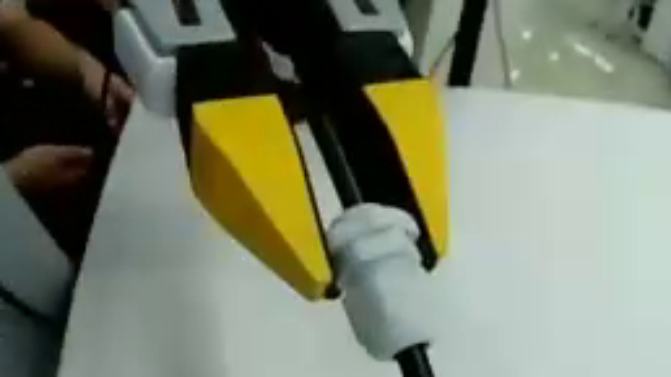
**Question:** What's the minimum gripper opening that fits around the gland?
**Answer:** About 1.8 cm

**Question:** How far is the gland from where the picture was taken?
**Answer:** About 10.8 cm

